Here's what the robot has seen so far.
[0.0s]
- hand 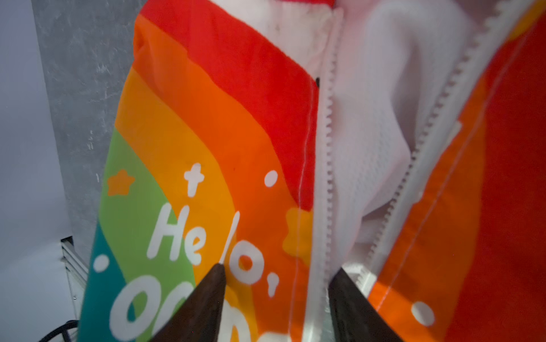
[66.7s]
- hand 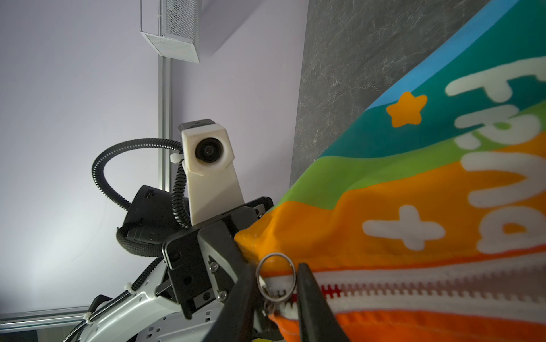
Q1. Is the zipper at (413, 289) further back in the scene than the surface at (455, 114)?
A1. no

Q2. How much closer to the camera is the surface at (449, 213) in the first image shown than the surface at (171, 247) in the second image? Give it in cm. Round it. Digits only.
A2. 7

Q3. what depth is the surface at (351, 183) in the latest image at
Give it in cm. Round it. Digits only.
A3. 12

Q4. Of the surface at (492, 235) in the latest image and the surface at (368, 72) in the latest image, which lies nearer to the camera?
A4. surface at (492, 235) in the latest image

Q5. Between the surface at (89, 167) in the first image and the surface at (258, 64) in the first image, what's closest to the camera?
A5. surface at (258, 64) in the first image

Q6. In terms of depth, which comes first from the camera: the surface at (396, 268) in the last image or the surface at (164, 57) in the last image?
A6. surface at (396, 268) in the last image

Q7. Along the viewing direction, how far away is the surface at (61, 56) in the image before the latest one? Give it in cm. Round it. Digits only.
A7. 29

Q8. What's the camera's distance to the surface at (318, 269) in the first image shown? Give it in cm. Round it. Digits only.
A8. 8

